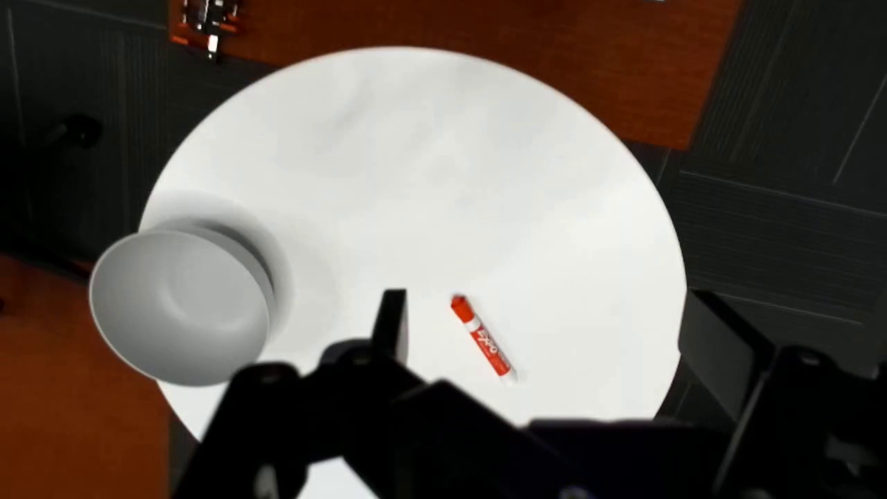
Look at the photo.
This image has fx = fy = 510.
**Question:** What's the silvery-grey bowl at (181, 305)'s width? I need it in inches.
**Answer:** 7 in

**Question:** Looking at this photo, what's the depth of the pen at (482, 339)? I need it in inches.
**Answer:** 22 in

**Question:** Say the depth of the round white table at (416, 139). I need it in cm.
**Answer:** 48 cm

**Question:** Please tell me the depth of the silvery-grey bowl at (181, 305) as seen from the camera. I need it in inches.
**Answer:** 22 in

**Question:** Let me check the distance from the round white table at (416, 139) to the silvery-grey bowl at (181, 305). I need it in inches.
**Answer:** 13 in

